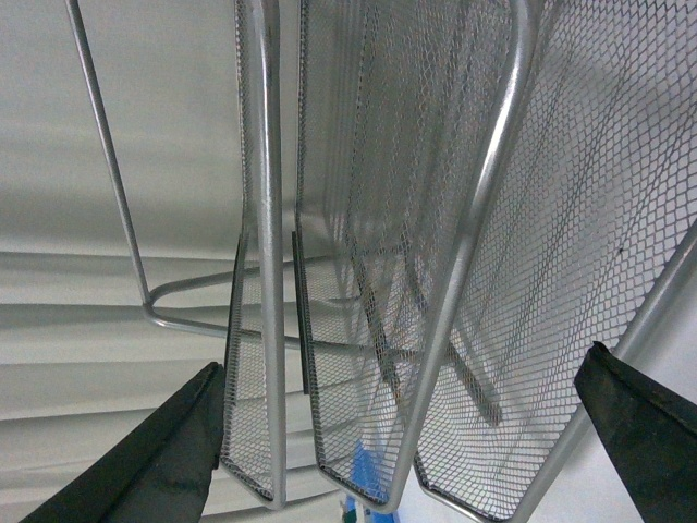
Is the spot at (117,354) nearer the camera than the spot at (175,187) is?
a) Yes b) No
b
What's the straight distance from the spot at (346,182) over to the spot at (86,355)?
a) 14 inches b) 7 inches c) 29 inches
a
Not the pixel distance, the real one: how far is the spot at (11,279) from the spot at (117,354)?
a) 5 inches b) 23 inches c) 48 inches d) 11 inches
a
